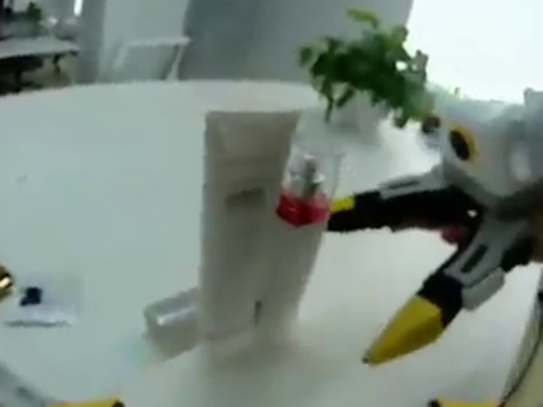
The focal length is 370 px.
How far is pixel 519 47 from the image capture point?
172.3 cm

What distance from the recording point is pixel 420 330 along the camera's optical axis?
0.579ft

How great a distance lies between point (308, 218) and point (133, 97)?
82.3cm

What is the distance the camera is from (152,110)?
80.8cm

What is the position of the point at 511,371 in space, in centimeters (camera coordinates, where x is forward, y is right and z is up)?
(29.4, 25.4, -17.1)

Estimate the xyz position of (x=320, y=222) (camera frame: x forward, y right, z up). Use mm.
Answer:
(247, 33, -13)

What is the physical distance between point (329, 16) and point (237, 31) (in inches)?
37.94

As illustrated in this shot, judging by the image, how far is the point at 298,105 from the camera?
3.760 feet

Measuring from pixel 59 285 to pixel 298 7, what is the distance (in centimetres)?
296.2

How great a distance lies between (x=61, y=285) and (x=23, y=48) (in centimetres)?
257.6

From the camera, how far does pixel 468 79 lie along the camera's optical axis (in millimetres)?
2015

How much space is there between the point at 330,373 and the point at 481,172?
0.634ft

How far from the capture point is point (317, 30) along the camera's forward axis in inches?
104.15

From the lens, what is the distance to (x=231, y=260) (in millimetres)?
217

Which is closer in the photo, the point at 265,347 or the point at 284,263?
the point at 284,263

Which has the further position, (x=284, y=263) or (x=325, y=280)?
(x=325, y=280)

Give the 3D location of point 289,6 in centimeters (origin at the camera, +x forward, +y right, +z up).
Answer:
(274.0, 14.5, 165.7)

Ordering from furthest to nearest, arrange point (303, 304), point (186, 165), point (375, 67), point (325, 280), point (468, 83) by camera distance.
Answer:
point (468, 83), point (375, 67), point (186, 165), point (325, 280), point (303, 304)

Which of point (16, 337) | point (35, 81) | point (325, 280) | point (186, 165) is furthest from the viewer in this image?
point (35, 81)

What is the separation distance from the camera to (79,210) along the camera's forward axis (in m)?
0.405

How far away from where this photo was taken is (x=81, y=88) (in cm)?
92.9

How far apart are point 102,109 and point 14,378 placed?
72.6cm
